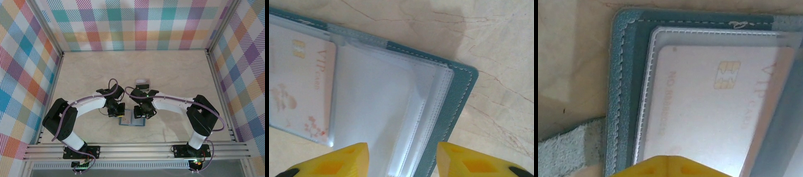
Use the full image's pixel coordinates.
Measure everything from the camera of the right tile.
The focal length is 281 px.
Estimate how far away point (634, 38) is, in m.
0.089
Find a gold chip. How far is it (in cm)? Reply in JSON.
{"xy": [727, 75], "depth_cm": 10.1}
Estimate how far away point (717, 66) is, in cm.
9.8
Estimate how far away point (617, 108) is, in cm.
9.9
